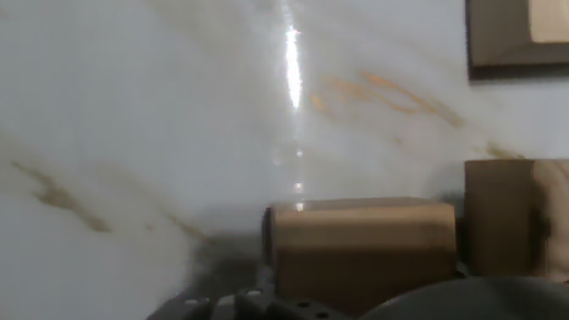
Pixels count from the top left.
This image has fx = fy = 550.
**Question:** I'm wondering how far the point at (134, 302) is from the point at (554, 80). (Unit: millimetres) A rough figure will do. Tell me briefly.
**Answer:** roughly 175 mm

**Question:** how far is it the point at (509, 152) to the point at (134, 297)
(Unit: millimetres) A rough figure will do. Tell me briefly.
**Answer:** Just about 149 mm.

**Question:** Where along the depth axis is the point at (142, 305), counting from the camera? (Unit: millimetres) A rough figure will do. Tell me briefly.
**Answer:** Looks like 201 mm.

